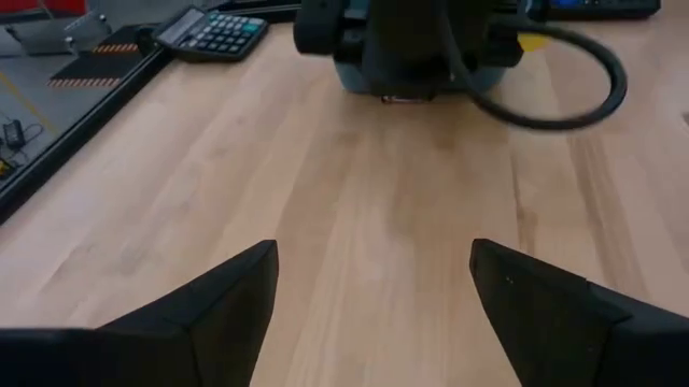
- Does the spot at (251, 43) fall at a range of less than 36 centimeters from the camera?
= No.
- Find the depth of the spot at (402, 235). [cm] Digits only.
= 26.6
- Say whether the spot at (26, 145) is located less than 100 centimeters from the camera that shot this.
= No.
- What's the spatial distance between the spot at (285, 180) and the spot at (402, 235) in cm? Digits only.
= 12.5
